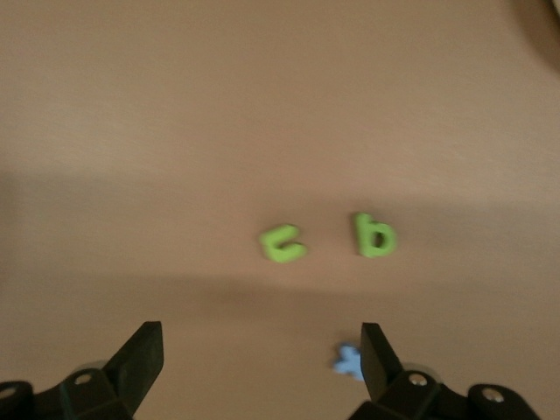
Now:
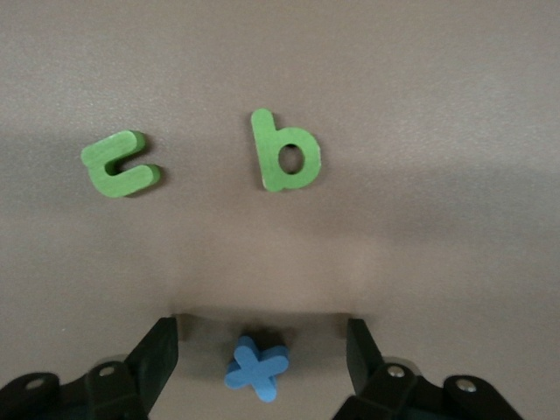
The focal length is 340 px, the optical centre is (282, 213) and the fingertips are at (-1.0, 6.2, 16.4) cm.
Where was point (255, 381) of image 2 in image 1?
[354, 369]
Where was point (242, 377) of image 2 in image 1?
[345, 366]
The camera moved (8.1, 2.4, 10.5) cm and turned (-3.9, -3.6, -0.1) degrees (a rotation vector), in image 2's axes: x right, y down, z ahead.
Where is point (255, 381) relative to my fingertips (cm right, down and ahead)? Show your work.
Same point in image 1: (354, 369)
Lens distortion: small
With the camera's turn undone = (354, 369) rotated by (3.9, 3.6, 0.1) degrees = (374, 344)
Parallax in x = 374 − 255 = 119 px
Pixels from centre = 374 − 282 = 92 px
Depth = (focal length × move right − pixels from centre × move ahead) ÷ parallax = (340 × 8.1 − 92 × 10.5) ÷ 119 = (2754 − 966) ÷ 119 = 1788 ÷ 119 = 15.0 cm
Right of the camera = (x − centre x) × depth ÷ focal length = (255 − 282) × 15.0 ÷ 340 = -1.2 cm
Down from the camera = (y − centre y) × depth ÷ focal length = (381 − 213) × 15.0 ÷ 340 = 7.4 cm
Offset = (right, down, depth) − fingertips = (-1.2, 7.4, 15.0) − (-1.0, 6.2, 16.4) = (-0.2, 1.2, -1.4) cm
Is that point where the fingertips would close? maybe
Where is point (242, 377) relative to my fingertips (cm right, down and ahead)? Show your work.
Same point in image 1: (345, 366)
Lens distortion: small
With the camera's turn undone = (345, 366) rotated by (3.9, 3.6, 0.1) degrees = (365, 341)
Parallax in x = 365 − 242 = 123 px
Pixels from centre = 365 − 282 = 83 px
Depth = (focal length × move right − pixels from centre × move ahead) ÷ parallax = (340 × 8.1 − 83 × 10.5) ÷ 123 = (2754 − 871.5) ÷ 123 = 1882.5 ÷ 123 = 15.3 cm
Right of the camera = (x − centre x) × depth ÷ focal length = (242 − 282) × 15.3 ÷ 340 = -1.8 cm
Down from the camera = (y − centre y) × depth ÷ focal length = (377 − 213) × 15.3 ÷ 340 = 7.4 cm
Offset = (right, down, depth) − fingertips = (-1.8, 7.4, 15.3) − (-1.0, 6.2, 16.4) = (-0.8, 1.2, -1.1) cm
Is that point where the fingertips would close? maybe
